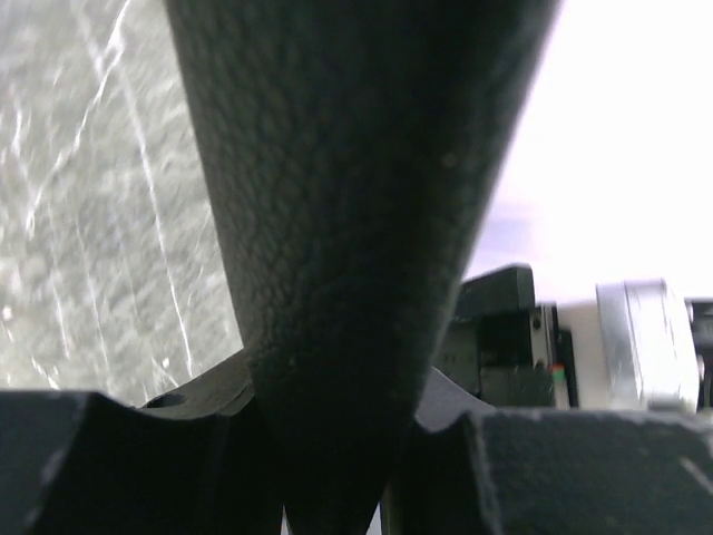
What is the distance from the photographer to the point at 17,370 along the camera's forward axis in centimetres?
35.7

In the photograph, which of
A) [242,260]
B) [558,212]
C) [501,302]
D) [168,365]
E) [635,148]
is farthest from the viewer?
[558,212]

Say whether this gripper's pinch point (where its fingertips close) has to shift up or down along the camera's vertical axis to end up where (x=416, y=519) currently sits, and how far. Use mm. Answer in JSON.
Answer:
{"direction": "down", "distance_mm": 18}

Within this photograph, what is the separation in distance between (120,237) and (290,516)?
0.401m

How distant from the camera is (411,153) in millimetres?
47

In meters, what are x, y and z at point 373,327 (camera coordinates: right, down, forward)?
(0.003, 0.008, 0.062)

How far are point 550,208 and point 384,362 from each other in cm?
75.3

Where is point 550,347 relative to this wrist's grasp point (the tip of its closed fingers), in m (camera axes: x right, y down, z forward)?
(0.104, 0.021, 0.068)

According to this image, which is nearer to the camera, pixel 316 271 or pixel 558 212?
pixel 316 271

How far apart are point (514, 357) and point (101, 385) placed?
0.369 m

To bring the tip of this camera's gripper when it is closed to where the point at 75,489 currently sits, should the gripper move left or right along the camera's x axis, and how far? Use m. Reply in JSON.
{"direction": "left", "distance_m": 0.016}

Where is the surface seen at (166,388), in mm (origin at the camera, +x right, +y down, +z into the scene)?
(-194, 121, 446)

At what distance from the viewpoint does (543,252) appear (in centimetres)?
79.5

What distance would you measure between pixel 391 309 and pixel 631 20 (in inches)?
26.38

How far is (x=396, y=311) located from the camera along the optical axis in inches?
2.38

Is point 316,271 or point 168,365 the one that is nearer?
point 316,271

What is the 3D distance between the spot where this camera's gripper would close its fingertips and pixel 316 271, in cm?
9.3

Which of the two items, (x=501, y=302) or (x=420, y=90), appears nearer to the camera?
(x=420, y=90)

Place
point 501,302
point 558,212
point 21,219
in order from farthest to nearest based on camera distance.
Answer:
point 558,212 → point 21,219 → point 501,302

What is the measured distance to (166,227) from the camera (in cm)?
45.9

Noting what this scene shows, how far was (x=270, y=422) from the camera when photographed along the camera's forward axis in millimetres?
80

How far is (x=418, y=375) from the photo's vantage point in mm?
70

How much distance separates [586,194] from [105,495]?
0.776 meters

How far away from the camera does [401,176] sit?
0.049 meters

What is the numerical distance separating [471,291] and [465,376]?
5.6 centimetres

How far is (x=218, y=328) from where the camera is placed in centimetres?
49.4

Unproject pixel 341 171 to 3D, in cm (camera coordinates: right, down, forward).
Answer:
(-0.2, -1.1, 4.9)
